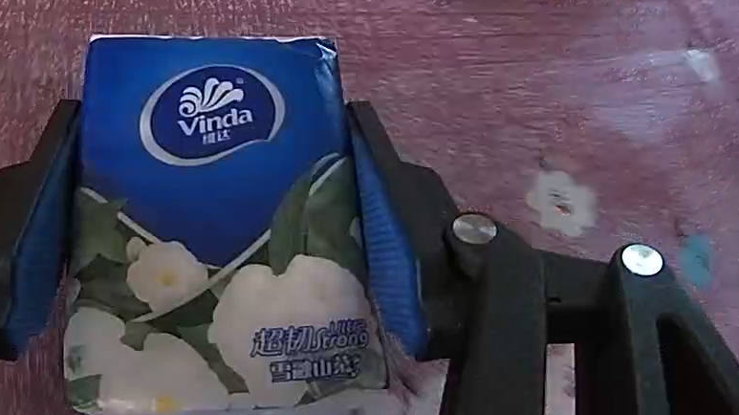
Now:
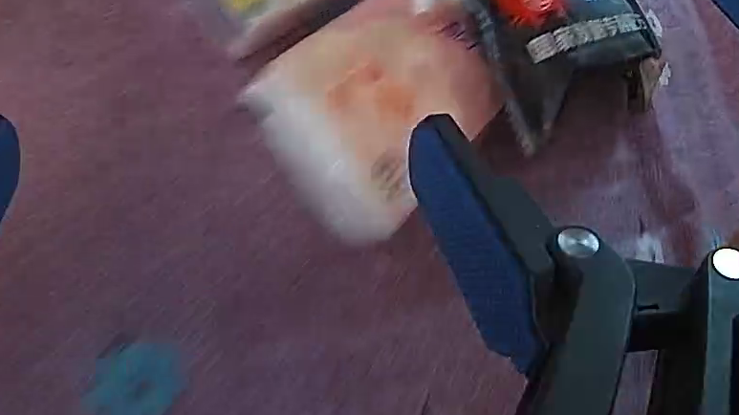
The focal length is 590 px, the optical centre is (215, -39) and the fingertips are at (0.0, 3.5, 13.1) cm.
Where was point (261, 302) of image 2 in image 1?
[376, 40]
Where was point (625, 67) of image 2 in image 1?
out of view
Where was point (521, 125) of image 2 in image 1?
out of view
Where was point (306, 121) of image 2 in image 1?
out of view
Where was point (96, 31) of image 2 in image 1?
out of view
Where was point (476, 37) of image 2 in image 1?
out of view
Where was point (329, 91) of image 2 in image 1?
out of view
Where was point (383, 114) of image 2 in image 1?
out of view
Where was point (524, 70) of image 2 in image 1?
out of view
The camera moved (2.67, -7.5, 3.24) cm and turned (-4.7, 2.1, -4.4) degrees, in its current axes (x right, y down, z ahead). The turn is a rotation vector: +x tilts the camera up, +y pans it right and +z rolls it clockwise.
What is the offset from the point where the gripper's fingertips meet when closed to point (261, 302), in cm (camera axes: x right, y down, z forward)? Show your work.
Same point in image 1: (376, 40)
Lens distortion: too large to triangulate
Depth by eye ≈ 13.3 cm
Right of the camera ≈ 1.2 cm
Down from the camera ≈ 8.8 cm
Offset = (right, down, depth) - fingertips = (1.2, 8.8, 13.3) - (0.0, 3.5, 13.1) = (1.2, 5.3, 0.2) cm
Would closing now pinch that exact spot? no
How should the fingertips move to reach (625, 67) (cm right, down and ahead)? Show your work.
Same point in image 1: out of view, so can't triangulate
Depth by eye ≈ 16.6 cm
Right of the camera ≈ 14.2 cm
Down from the camera ≈ 3.7 cm
Offset = (right, down, depth) - fingertips = (14.2, 3.7, 16.6) - (0.0, 3.5, 13.1) = (14.2, 0.2, 3.5) cm
Would closing now pinch that exact spot? no
